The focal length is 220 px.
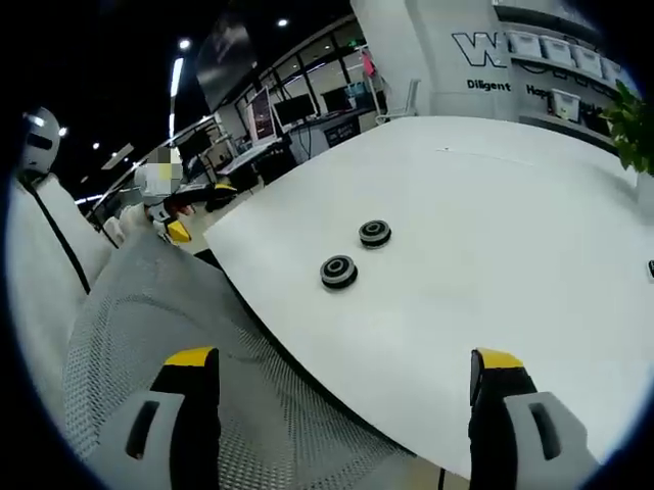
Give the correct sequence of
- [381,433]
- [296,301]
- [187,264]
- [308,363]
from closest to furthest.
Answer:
1. [381,433]
2. [308,363]
3. [296,301]
4. [187,264]

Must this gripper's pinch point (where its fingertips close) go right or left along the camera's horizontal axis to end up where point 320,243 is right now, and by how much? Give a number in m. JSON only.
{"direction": "left", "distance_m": 0.029}

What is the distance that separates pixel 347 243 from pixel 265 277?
0.133 m

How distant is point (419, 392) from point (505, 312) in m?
0.109

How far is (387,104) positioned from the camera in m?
2.153

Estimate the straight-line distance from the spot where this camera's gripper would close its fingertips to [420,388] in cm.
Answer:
8.0

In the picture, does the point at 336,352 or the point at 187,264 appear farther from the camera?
the point at 187,264

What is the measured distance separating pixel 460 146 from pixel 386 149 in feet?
0.738

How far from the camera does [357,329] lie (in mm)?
202

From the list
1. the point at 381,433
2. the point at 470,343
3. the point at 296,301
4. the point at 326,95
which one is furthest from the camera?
the point at 326,95

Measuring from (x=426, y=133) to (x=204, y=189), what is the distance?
722 mm

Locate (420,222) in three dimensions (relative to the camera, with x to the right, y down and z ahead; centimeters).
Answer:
(12.0, -4.2, 29.2)

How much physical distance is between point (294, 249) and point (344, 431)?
0.265 metres

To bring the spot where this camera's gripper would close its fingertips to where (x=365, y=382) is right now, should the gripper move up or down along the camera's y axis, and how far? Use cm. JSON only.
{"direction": "down", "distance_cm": 4.9}

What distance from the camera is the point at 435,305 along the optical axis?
19.1 cm

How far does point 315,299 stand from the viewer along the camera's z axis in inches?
9.78

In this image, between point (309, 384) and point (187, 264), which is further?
point (187, 264)

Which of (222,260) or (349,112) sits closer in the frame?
(222,260)

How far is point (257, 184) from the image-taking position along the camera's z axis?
3556mm

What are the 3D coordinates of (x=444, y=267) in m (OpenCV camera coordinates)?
(0.120, 0.019, 0.221)

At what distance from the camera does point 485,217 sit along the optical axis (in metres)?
0.253

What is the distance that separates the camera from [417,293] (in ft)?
0.687

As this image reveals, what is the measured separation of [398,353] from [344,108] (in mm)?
3401

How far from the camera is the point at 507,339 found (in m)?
0.135

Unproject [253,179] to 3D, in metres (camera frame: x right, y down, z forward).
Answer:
(-1.459, -1.278, 3.487)

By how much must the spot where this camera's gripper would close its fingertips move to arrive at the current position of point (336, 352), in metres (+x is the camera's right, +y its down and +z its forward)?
(-0.004, 0.034, 0.064)

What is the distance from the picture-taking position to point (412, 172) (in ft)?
1.392
